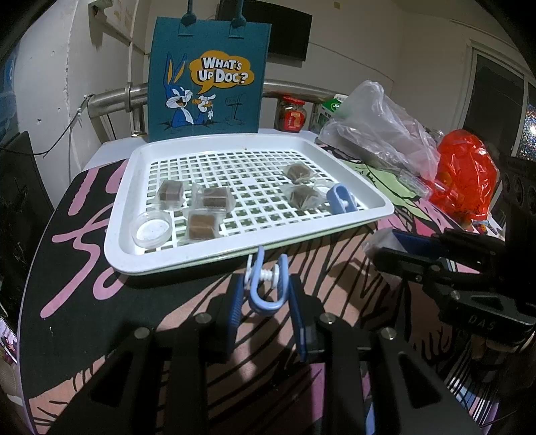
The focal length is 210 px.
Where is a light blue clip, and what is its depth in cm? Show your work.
Pixel: (255, 274)
Endpoints: (244, 281), (288, 281)
Span in the image = 288 − 244 = 44 px
True span ≈ 2.6 cm
Depth = focal length × true span ÷ span in the image = 210 × 2.6 ÷ 44 = 12.4 cm
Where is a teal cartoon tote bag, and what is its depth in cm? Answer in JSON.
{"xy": [207, 67], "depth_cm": 32.8}
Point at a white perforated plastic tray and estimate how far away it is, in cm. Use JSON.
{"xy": [246, 163], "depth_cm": 30.4}
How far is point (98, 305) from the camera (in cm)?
11.7
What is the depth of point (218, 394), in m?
0.09
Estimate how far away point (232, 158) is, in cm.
31.4
